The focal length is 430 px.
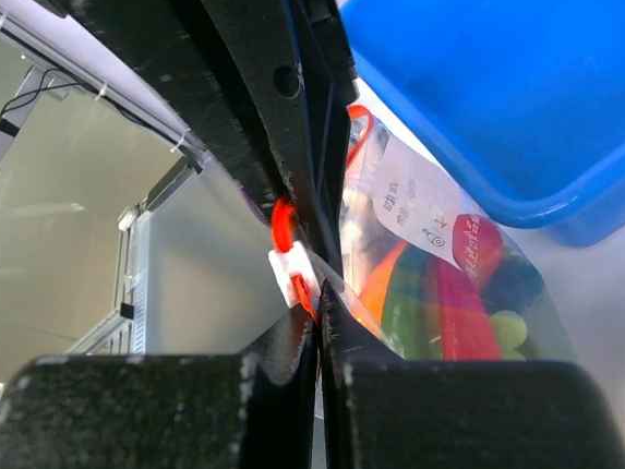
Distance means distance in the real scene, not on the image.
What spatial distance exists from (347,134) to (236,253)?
0.50 metres

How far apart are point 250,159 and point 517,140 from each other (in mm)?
368

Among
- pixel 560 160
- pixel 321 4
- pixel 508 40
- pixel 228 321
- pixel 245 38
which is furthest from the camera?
pixel 228 321

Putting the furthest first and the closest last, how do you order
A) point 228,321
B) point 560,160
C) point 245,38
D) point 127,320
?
point 127,320 > point 228,321 > point 560,160 > point 245,38

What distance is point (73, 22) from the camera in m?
0.67

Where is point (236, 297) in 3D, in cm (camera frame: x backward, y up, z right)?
(-61.9, -9.0, -11.1)

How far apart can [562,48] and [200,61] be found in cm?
44.9

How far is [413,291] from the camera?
20.7 centimetres

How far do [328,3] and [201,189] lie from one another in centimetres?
72.1

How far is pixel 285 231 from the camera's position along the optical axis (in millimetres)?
148

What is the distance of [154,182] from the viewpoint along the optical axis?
1.11 m

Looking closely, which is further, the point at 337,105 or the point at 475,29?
the point at 475,29

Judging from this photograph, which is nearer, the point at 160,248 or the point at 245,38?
the point at 245,38

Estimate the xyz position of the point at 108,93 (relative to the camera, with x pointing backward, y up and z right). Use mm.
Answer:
(-752, 250, -361)

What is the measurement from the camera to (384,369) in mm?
39

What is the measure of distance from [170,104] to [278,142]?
3.5 centimetres

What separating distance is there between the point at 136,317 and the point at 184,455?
0.81 metres

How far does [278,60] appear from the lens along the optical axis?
0.411 feet

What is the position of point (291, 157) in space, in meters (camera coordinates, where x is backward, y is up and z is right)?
(-0.144, 0.026, -0.007)

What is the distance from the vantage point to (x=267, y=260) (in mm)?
608

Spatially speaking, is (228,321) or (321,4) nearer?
(321,4)

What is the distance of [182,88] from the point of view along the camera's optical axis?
12.9cm

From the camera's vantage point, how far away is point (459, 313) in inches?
8.45
